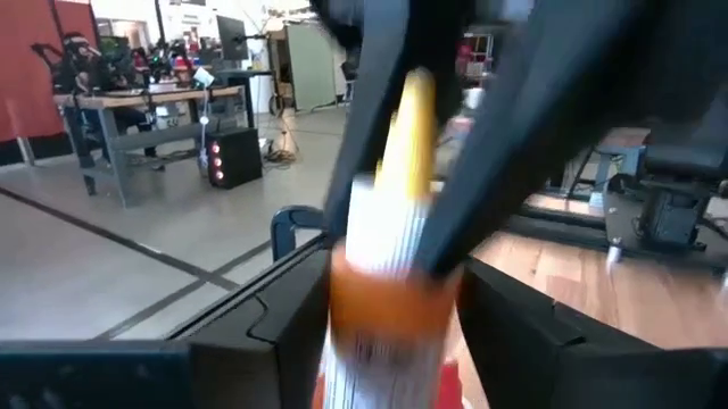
Tell the distance of the fingers tips to the pointed yellow cap. [millimeters] No need to be exact. Say it as you would aloud.
Answer:
thirty-seven millimetres
